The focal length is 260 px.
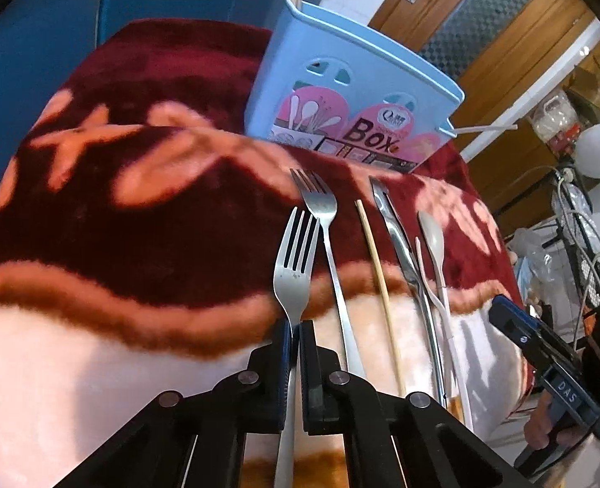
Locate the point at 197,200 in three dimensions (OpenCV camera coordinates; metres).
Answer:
(-0.059, -0.026, 0.140)

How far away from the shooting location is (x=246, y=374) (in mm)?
77

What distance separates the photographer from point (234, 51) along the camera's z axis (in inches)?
9.84

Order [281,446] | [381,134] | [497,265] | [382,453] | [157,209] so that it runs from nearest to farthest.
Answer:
[382,453], [281,446], [157,209], [381,134], [497,265]

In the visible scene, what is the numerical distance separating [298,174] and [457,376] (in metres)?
0.191

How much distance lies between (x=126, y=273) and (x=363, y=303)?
0.136 metres

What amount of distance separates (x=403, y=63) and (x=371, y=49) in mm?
25

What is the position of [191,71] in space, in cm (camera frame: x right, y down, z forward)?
(-10.7, -17.5, 20.0)

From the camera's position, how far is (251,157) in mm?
170

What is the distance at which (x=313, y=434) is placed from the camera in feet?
0.204

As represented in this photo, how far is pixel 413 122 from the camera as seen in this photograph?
182 mm

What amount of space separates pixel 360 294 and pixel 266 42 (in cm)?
38.0

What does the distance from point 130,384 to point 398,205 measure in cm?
22.9

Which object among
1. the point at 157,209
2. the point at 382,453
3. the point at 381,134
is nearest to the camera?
the point at 382,453

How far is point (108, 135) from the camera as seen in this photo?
133 millimetres

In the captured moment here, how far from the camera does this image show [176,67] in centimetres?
19.6

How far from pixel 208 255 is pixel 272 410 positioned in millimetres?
87

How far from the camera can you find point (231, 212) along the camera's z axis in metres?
0.145

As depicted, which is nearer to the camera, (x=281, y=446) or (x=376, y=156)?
(x=281, y=446)

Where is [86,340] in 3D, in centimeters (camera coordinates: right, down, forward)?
(-10.1, 4.4, 8.4)

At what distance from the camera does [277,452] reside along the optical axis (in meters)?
0.095

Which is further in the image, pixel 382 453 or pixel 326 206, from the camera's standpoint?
pixel 326 206
